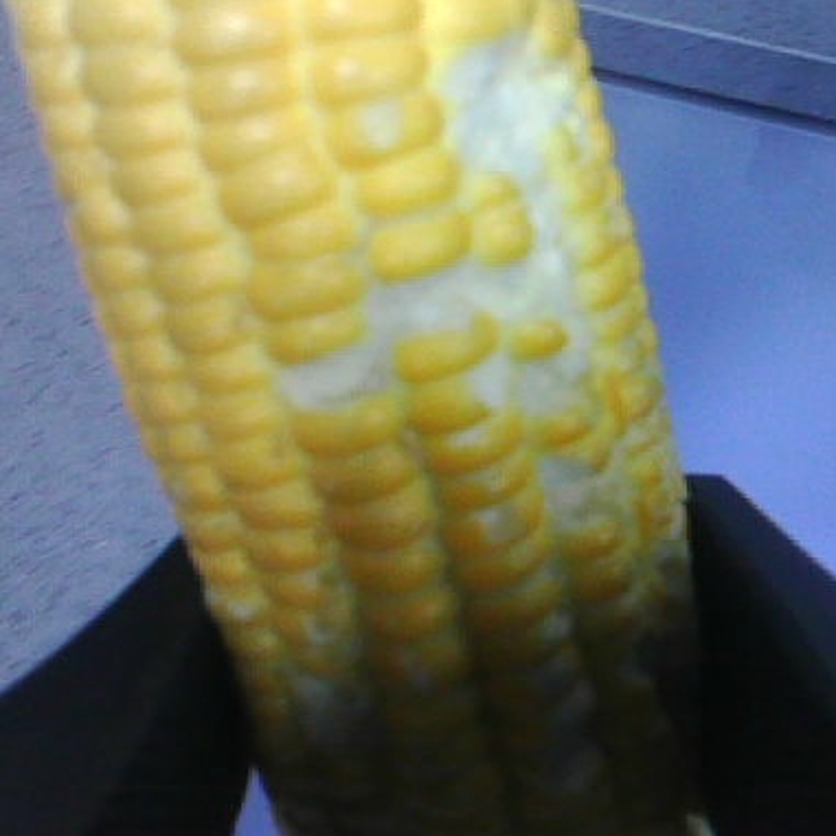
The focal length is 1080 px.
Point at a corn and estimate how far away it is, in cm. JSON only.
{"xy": [328, 141], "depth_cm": 7.6}
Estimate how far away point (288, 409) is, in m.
0.081
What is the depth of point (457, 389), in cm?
8.2
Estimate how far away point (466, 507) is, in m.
0.084
